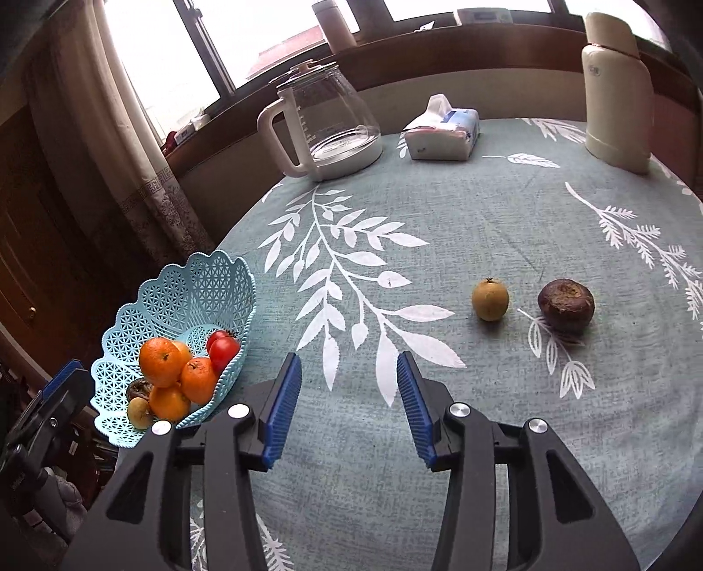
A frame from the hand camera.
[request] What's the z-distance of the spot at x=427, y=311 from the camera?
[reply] About 19.2 centimetres
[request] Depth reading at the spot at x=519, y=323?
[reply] About 15.8 centimetres
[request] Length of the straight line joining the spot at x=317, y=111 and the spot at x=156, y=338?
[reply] About 39.1 centimetres
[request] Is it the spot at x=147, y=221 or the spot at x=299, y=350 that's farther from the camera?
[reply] The spot at x=147, y=221
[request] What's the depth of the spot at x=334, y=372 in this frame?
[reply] About 18.4 centimetres
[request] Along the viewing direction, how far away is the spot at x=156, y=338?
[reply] About 17.3 centimetres
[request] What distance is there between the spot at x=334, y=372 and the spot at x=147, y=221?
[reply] About 110.1 centimetres
